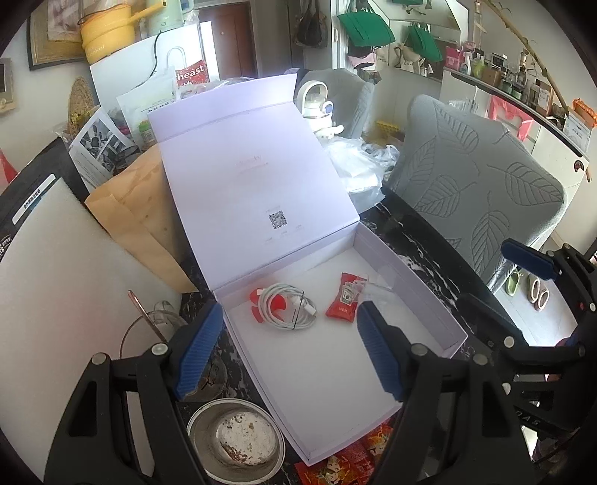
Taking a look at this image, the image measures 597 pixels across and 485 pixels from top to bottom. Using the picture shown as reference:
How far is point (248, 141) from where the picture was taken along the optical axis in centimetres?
29.6

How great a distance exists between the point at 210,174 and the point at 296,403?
299 mm

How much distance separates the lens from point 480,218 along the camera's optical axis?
0.37 meters

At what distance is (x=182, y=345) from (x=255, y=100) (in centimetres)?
33.4

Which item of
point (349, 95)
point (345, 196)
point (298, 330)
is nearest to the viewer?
point (298, 330)

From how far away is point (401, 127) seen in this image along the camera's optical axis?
189.1 centimetres

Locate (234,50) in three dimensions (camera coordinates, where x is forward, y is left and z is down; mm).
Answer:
(2659, 911, -3043)

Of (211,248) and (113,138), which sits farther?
(113,138)

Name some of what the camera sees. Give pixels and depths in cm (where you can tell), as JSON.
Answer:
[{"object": "clear plastic scoop", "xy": [373, 285]}, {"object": "glass cup", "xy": [156, 328]}, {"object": "red ketchup packet", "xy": [341, 302], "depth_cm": 28.4}, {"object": "open white box", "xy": [421, 294], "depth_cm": 24.9}, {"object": "steel bowl", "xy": [235, 440]}, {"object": "coiled white cable", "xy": [287, 306]}]

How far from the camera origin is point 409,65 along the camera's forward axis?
62.51 inches

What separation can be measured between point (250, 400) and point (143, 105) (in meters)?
0.64

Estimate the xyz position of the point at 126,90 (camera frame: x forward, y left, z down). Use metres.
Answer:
(0.556, 0.621, -0.564)

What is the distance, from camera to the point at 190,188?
0.875 feet

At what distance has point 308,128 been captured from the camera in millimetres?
323

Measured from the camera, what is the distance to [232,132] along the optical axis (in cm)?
29.3

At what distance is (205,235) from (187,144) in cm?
13.4

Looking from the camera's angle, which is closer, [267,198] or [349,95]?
[267,198]

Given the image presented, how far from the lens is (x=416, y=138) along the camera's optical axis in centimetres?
45.4
